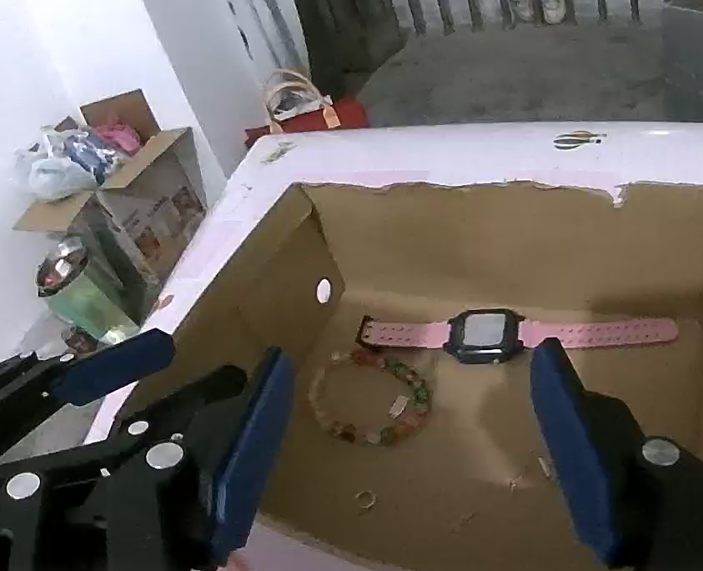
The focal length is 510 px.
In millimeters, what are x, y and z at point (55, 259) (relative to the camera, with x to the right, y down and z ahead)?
(-754, -45, 1146)

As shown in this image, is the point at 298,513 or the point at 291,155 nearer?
the point at 298,513

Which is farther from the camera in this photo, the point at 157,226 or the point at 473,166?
the point at 157,226

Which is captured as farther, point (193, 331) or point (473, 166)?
point (473, 166)

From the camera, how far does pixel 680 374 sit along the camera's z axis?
0.842ft

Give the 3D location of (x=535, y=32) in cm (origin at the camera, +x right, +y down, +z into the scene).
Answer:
(73.1, -101.6, 178.7)

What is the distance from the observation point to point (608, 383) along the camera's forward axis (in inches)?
10.80

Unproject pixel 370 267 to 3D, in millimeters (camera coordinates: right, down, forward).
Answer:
(14, -13, 379)

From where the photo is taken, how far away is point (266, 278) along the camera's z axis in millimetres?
333

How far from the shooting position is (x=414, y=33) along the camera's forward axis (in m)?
2.141

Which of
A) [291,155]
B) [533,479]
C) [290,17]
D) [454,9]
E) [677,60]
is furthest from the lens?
[454,9]

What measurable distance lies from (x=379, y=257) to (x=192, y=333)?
14.7cm

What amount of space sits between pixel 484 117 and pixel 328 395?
1333 millimetres

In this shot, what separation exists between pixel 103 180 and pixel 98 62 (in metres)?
0.347

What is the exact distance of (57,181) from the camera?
1.125m

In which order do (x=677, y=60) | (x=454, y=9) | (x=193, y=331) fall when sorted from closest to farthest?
1. (x=193, y=331)
2. (x=677, y=60)
3. (x=454, y=9)

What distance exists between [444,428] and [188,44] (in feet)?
3.783

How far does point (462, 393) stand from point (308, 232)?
0.500 ft

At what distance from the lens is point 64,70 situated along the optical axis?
4.145ft

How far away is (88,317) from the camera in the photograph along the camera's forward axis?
116.1 centimetres

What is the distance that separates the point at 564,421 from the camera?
8.6 centimetres

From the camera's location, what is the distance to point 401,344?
341 millimetres

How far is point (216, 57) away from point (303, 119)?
287 mm
